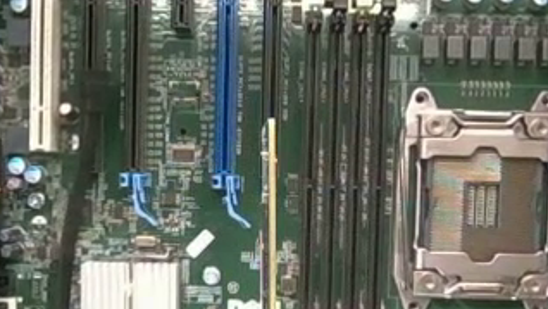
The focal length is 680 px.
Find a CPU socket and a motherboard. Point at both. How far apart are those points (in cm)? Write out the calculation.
CPU socket: pixel (483, 178), depth ≈ 30.2 cm
Motherboard: pixel (455, 49), depth ≈ 29.8 cm
Difference in the image plane ≈ 5.8 cm
Depth difference = 30.2 − 29.8 = 0.4 cm
Straight-line distance = √(difference in the image plane² + depth difference²) = √(5.8² + 0.4²) = 5.8 cm
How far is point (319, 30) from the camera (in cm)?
30.1
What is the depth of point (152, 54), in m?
0.309
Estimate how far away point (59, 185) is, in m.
0.314
